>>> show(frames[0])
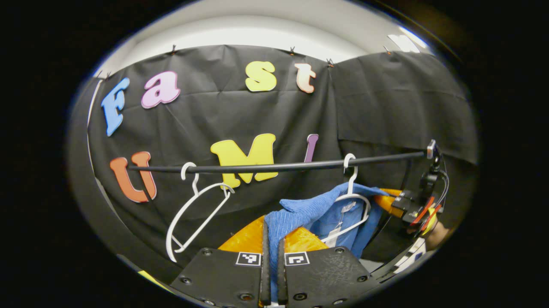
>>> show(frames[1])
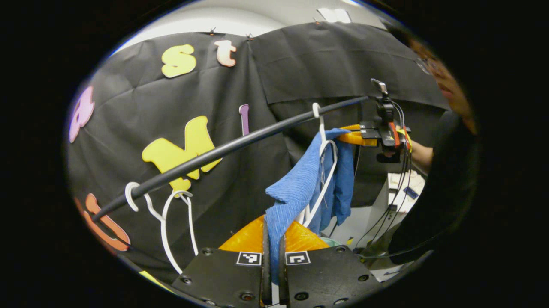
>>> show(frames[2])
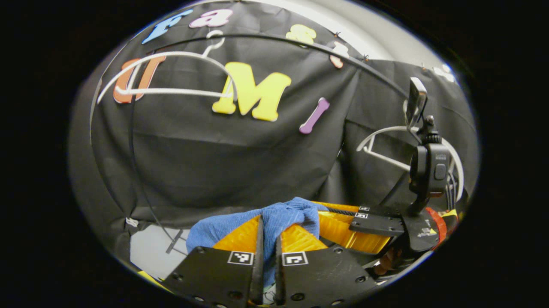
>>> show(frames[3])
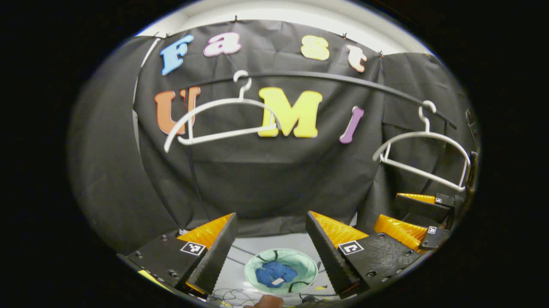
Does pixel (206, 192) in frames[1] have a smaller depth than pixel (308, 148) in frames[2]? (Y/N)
Y
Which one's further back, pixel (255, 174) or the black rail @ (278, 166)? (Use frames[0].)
pixel (255, 174)
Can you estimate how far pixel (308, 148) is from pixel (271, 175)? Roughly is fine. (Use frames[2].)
0.33 meters
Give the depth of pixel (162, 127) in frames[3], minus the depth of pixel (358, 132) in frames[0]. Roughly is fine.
-0.23 meters
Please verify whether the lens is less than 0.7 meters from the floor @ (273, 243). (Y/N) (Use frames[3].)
N
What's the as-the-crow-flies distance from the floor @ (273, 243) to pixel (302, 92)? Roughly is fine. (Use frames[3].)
1.40 meters
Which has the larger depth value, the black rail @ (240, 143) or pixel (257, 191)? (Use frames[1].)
pixel (257, 191)
